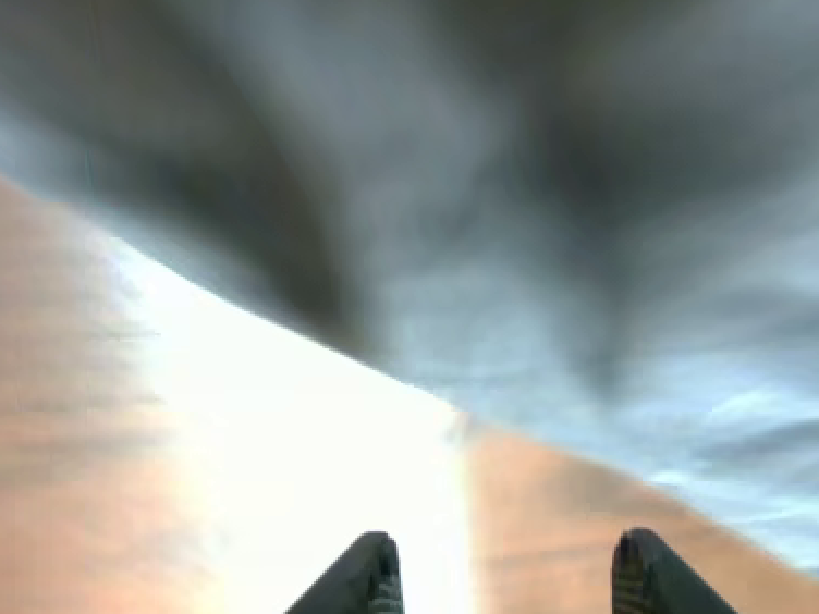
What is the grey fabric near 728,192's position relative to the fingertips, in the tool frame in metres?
right: 0.046; up: 0.031; forward: 0.071
